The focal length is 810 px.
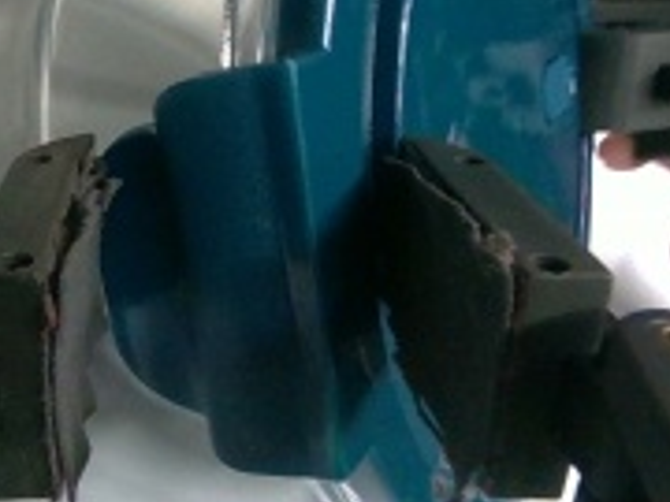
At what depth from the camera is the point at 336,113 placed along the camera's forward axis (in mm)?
95

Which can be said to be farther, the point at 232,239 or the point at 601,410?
the point at 232,239

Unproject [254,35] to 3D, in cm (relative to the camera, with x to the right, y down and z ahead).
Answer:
(-1.0, -2.6, 9.6)

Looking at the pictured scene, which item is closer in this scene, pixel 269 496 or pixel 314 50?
pixel 314 50

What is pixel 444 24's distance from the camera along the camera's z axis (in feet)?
0.462

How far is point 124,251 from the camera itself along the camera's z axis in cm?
10.7

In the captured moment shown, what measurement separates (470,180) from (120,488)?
103mm

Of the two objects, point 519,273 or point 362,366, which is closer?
point 519,273

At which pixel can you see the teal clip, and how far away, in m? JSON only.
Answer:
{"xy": [258, 251], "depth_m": 0.095}

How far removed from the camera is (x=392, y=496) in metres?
0.125

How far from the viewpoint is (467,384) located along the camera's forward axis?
0.280 feet

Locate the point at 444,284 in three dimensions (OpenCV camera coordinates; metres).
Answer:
(0.011, 0.003, 0.090)

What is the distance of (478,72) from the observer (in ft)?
0.537

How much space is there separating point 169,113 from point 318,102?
0.057ft

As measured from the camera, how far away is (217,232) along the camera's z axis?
0.313ft

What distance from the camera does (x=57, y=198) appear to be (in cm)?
8.6

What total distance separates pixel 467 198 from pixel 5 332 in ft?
0.163

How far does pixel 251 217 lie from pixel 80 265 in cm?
2.1
